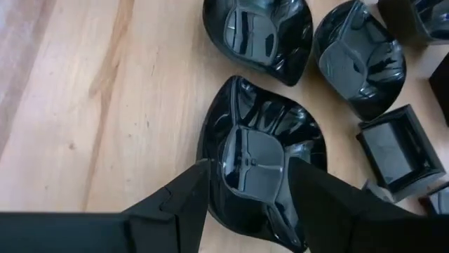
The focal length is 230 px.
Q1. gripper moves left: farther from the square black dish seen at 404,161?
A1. Yes

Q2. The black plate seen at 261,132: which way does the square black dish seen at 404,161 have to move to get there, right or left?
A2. Left

